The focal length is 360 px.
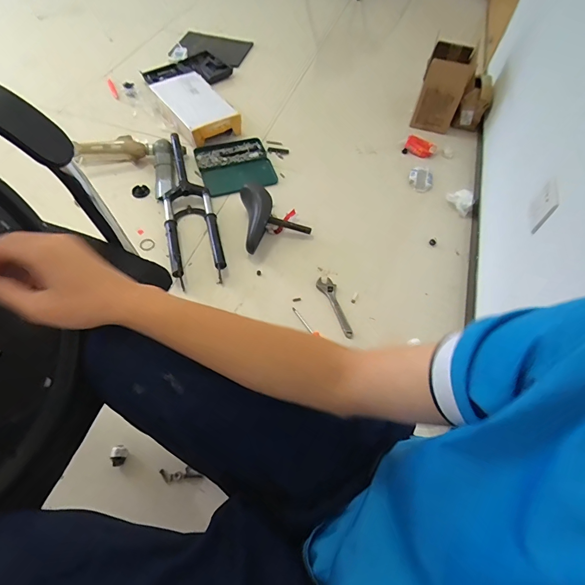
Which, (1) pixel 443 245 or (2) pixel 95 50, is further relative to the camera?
(2) pixel 95 50

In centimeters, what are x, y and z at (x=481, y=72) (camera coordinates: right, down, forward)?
(85.9, -99.9, 165.4)

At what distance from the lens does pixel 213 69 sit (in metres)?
1.615

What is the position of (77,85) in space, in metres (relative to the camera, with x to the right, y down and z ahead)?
(-1.014, -0.977, 1.718)

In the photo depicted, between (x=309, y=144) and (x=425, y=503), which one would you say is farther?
(x=309, y=144)

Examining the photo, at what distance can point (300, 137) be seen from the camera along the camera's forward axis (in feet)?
4.675

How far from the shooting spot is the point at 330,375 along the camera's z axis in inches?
13.60

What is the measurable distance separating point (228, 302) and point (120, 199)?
51.2cm

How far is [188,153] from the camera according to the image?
51.78 inches

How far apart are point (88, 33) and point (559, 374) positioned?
7.433 feet

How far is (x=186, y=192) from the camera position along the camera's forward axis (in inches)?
45.39

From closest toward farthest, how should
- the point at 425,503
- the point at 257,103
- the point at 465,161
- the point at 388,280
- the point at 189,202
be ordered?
1. the point at 425,503
2. the point at 388,280
3. the point at 189,202
4. the point at 465,161
5. the point at 257,103

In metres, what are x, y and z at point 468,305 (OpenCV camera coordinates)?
(0.484, 0.035, 1.003)

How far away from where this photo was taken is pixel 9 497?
1.146ft

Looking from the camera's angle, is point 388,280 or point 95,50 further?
point 95,50

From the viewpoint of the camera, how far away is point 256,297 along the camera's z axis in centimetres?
101.3

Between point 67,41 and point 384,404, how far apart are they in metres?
2.162

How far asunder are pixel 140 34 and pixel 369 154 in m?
1.359

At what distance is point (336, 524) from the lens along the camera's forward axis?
15.60 inches

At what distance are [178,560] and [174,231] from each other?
88.3 cm

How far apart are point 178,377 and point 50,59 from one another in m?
1.994

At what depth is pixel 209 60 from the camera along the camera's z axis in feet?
5.208

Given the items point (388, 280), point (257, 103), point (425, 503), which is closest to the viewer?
point (425, 503)
